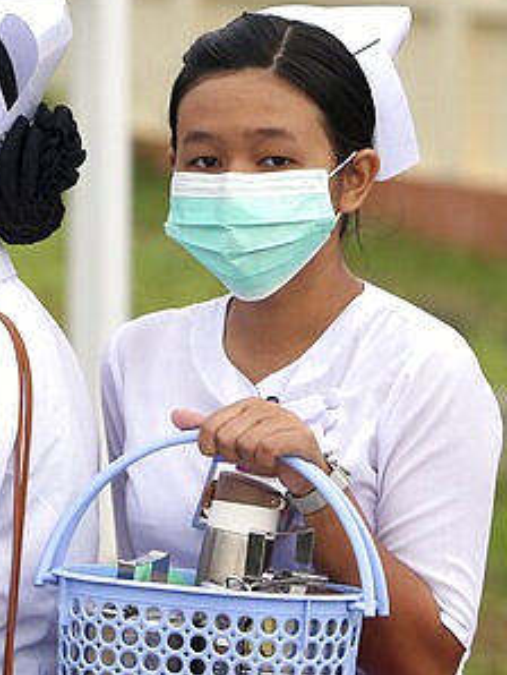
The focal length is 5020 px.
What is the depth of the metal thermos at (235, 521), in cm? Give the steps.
Opposite edges: (224, 469), (224, 586)
True size across the view ≈ 12.9 cm
Size in the image = 586 - 469 = 117 px
Depth = focal length × true size / size in the image = 5020 × 12.9 / 117 = 553.5 cm
